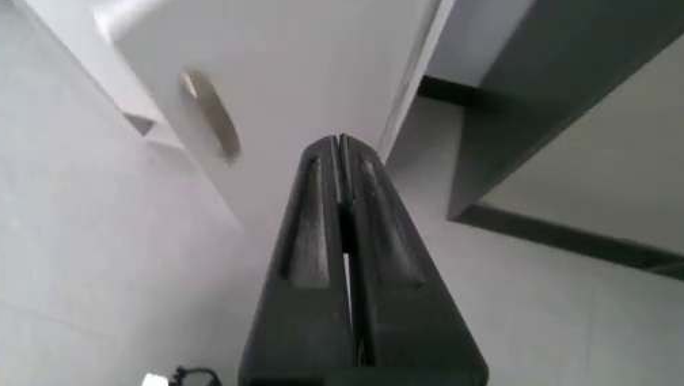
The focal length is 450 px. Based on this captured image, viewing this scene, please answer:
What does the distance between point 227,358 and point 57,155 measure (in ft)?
2.054

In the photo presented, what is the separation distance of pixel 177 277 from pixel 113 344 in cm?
19.6

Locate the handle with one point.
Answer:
(208, 116)

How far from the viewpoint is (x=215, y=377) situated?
3.049ft

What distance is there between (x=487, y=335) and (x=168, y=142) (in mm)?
825

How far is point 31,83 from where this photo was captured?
1063 millimetres

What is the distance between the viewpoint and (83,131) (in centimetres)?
102.9

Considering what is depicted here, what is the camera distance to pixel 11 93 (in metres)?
1.055

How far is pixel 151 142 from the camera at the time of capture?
1010 mm

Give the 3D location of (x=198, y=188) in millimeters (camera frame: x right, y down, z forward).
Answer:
(-331, -12, 995)

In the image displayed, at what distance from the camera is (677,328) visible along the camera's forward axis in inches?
38.66

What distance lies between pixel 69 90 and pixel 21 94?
0.424 ft

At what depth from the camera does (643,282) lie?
0.987 metres

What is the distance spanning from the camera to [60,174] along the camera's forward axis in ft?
3.273

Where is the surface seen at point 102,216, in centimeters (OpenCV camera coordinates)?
(-55.4, 5.5, 98.1)
